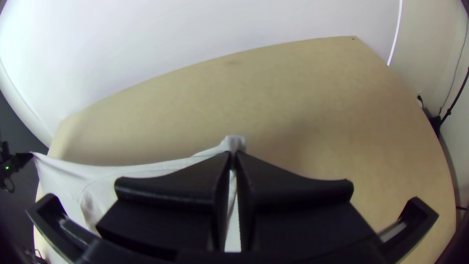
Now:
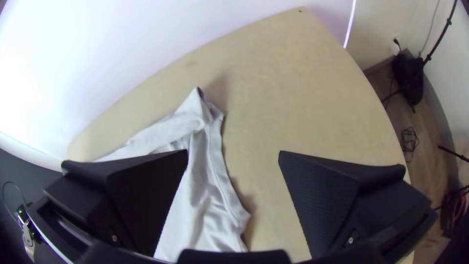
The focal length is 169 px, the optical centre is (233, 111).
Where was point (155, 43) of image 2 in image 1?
[196, 33]
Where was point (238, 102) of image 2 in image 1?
[290, 111]
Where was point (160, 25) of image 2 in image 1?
[208, 14]
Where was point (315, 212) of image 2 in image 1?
on the gripper
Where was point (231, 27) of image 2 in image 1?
[280, 42]
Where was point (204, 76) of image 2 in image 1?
[247, 76]
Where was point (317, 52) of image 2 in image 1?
[375, 76]
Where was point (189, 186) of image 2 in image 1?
hidden
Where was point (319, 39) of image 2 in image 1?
[374, 65]
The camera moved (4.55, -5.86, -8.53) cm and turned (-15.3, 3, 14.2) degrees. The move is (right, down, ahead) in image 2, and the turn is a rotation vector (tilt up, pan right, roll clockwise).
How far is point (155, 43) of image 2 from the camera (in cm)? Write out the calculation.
In image 1: (196, 33)
Lens distortion: too large to triangulate
Depth by eye: about 37.2 cm
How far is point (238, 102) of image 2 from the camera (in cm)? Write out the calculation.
In image 1: (290, 111)
Lens distortion: small
With the camera's turn undone = (290, 111) rotated by (15.3, -3, -14.2) degrees = (275, 52)
Shift in y = 52 - 102 = -50 px
Pixels from centre = 52 - 111 = -59 px
Depth = (focal length * move down - pixels from centre * move ahead) / shift = (169 * (-5.86) - (-59) * (-8.53)) / (-50) = (-990.34 - 503.27) / (-50) = -1493.61 / (-50) = 29.9 cm
